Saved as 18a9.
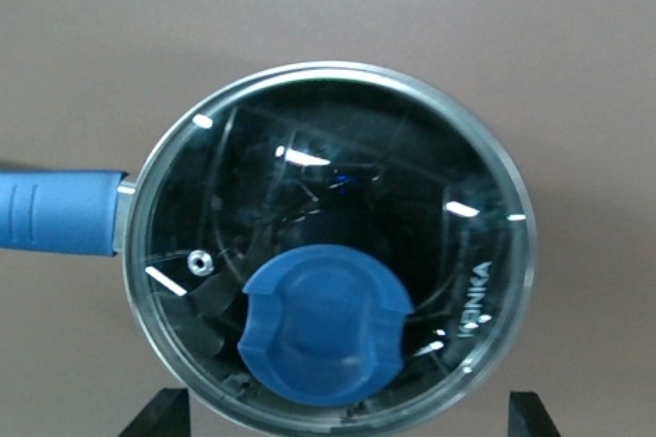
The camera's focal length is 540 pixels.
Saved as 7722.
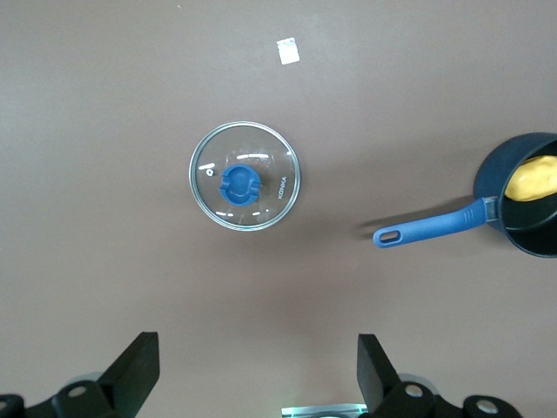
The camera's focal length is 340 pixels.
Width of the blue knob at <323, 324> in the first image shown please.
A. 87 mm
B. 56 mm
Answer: B.
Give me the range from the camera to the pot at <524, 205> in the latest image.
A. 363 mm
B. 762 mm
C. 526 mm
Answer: C.
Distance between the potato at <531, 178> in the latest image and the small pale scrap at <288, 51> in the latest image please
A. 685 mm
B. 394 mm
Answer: B.
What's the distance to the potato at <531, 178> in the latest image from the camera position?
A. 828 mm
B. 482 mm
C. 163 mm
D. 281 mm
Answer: B.
